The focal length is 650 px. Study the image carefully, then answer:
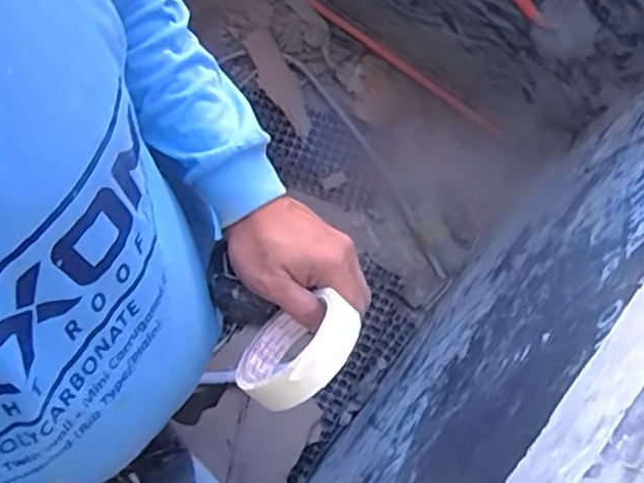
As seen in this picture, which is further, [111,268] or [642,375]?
[642,375]

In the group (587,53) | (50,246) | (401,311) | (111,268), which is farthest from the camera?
(401,311)

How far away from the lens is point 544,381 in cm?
59.7

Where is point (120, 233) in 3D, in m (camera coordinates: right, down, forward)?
(-0.098, -0.004, 0.307)

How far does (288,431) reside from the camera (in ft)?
4.442

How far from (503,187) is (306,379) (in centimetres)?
116.8

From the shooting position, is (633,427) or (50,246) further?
(633,427)

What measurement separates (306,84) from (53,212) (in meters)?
1.376

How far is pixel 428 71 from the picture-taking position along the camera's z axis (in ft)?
5.038

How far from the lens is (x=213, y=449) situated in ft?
4.462

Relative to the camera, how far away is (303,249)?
0.448 m

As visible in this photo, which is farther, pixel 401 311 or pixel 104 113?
pixel 401 311

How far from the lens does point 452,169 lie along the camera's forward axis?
1.513 m

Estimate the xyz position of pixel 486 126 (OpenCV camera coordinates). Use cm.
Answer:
(38.5, -27.0, 153.5)

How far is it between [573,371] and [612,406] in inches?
4.34

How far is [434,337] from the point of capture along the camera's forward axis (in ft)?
4.140

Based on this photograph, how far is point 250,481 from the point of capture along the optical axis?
1357 millimetres

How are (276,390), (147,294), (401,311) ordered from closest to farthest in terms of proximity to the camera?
(147,294) → (276,390) → (401,311)

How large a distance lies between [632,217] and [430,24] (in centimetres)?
83.4

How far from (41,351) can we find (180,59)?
238 millimetres

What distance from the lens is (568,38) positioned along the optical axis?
3.817 ft

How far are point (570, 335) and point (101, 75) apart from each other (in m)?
0.500

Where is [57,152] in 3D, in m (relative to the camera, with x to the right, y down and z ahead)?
(-0.108, -0.036, 0.257)
